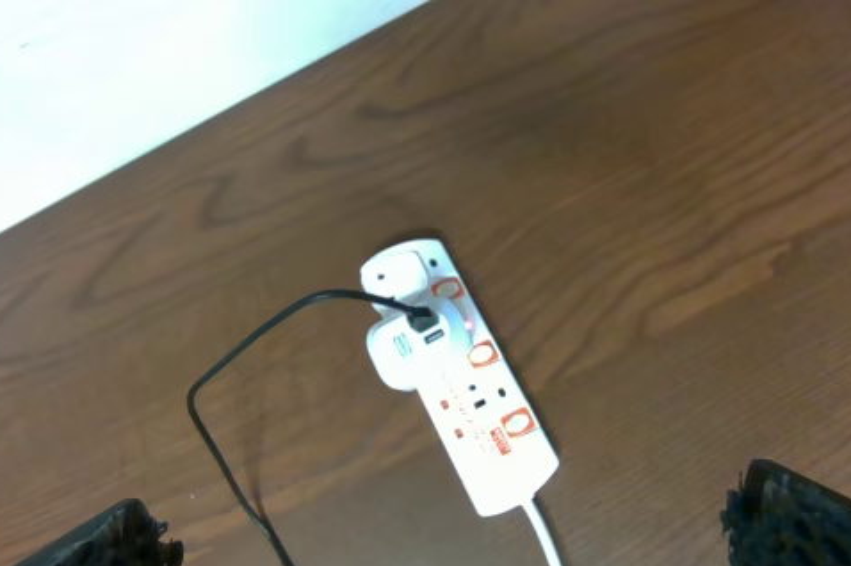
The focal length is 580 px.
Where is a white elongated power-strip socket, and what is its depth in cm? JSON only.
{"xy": [499, 451], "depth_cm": 39.6}
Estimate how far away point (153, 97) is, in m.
0.479
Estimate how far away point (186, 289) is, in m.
0.490
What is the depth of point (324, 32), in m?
0.499
